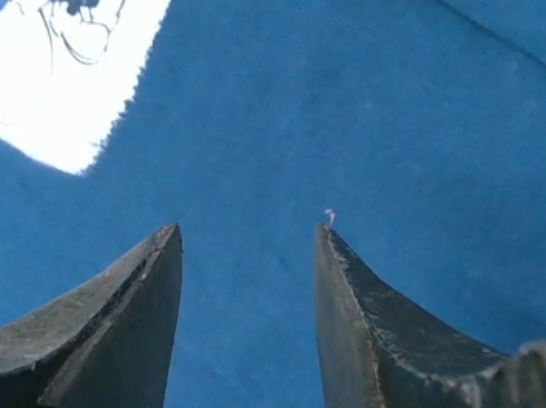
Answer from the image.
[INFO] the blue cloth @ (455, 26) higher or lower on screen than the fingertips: higher
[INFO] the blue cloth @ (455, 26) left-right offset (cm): right: 7
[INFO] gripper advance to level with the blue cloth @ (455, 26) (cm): 9
